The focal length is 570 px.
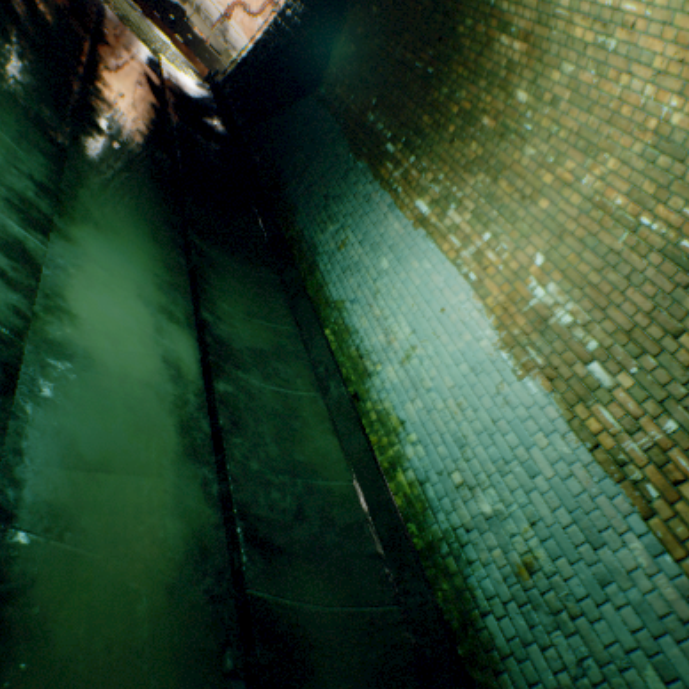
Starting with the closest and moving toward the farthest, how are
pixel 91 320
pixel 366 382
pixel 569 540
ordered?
pixel 569 540 → pixel 91 320 → pixel 366 382

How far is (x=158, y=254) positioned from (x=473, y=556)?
4.62 meters

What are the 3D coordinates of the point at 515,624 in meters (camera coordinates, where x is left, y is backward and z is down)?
(-1.19, -3.79, 1.96)

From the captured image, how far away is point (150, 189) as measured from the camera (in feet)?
25.5

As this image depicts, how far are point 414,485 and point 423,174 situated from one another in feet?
13.5

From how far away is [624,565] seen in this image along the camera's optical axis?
3.59 metres

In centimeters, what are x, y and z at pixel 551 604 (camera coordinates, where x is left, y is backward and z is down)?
(-140, -372, 178)

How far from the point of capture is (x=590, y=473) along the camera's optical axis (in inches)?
160

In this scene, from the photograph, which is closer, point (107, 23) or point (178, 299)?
point (178, 299)

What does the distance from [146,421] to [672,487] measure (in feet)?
11.9

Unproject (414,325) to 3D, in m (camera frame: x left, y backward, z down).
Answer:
(-0.73, -6.07, -0.16)

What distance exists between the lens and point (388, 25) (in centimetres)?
955

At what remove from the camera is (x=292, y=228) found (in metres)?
9.00

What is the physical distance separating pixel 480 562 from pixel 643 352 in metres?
1.96

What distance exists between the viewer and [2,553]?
250 cm

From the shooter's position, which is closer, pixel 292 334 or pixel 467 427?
pixel 467 427

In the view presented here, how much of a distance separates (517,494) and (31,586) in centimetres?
334

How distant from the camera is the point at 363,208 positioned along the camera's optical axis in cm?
794

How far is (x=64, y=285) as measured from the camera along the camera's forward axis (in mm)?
4518

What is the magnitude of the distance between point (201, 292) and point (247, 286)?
1141 millimetres

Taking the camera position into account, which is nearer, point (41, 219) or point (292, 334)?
point (41, 219)

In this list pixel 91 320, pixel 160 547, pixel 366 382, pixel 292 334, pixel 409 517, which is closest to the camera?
pixel 160 547

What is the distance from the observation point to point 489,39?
271 inches
